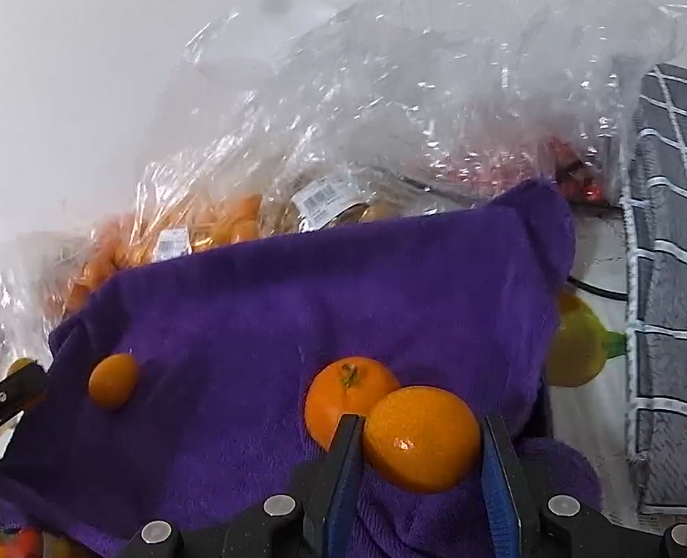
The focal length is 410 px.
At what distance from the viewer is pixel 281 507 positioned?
7.5 centimetres

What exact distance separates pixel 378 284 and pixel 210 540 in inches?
7.43

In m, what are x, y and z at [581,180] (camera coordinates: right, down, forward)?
(0.161, -0.073, 0.248)

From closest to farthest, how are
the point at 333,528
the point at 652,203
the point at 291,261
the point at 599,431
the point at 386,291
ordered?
the point at 333,528 < the point at 599,431 < the point at 652,203 < the point at 386,291 < the point at 291,261

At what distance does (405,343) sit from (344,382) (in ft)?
0.20

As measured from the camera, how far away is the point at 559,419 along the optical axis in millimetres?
151

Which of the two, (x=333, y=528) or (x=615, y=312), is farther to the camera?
(x=615, y=312)

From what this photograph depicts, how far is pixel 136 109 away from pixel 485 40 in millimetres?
372

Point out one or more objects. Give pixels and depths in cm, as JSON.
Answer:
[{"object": "small orange", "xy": [113, 380], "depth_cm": 23.4}, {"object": "green stem", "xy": [351, 374], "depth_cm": 15.6}, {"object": "purple towel", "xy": [253, 308], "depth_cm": 27.4}]

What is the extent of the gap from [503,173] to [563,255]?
7.8 centimetres

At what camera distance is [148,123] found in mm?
408

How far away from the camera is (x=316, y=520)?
0.07 meters

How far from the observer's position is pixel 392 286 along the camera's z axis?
0.24m

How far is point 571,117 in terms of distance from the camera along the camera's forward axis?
0.20 metres

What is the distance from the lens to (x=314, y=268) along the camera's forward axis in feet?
0.87

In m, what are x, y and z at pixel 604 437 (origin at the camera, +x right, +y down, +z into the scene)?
(0.105, 0.064, 0.135)

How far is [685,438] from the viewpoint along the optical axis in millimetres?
100

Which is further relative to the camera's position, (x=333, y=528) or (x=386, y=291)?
(x=386, y=291)
